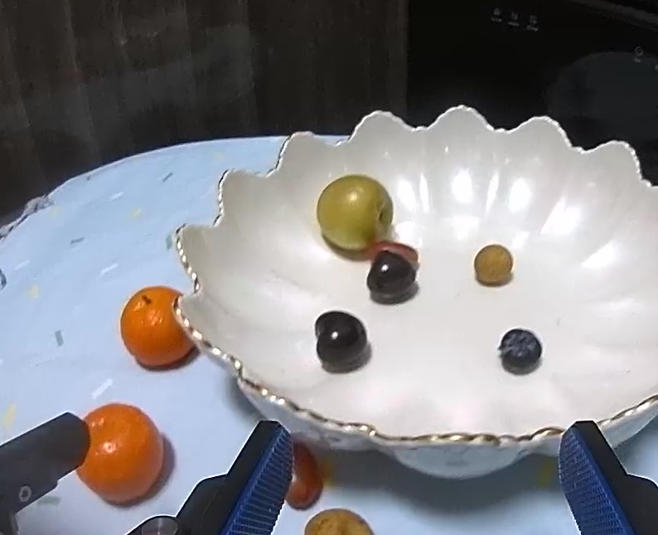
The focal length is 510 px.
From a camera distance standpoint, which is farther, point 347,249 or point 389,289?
point 347,249

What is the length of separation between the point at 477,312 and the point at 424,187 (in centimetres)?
11.7

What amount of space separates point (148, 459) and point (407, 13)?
657 millimetres

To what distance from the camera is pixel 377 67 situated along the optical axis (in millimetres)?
731

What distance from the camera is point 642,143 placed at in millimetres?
414

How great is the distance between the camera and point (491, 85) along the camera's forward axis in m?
0.571

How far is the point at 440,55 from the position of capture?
2.077ft

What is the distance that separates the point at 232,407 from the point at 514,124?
478 millimetres

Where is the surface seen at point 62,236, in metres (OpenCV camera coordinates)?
(-0.234, -0.028, 0.401)

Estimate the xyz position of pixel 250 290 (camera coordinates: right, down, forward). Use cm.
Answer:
(-4.4, 1.3, 28.1)

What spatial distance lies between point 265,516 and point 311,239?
245mm

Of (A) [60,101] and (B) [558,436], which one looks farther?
(A) [60,101]

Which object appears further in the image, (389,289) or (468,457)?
(389,289)

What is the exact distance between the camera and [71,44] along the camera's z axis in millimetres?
505

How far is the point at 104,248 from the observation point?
0.379 m

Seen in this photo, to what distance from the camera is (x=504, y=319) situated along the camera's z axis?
0.872 feet

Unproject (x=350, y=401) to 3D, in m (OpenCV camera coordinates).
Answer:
(0.009, 0.062, 0.233)

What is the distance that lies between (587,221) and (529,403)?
144 millimetres

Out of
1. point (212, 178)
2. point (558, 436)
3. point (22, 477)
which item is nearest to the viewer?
point (22, 477)

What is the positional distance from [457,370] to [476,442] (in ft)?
0.360

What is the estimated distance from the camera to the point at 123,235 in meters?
0.390

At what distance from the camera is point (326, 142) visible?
0.347m

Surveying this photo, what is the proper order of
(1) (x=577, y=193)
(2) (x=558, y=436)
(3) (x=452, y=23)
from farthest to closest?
(3) (x=452, y=23) → (1) (x=577, y=193) → (2) (x=558, y=436)
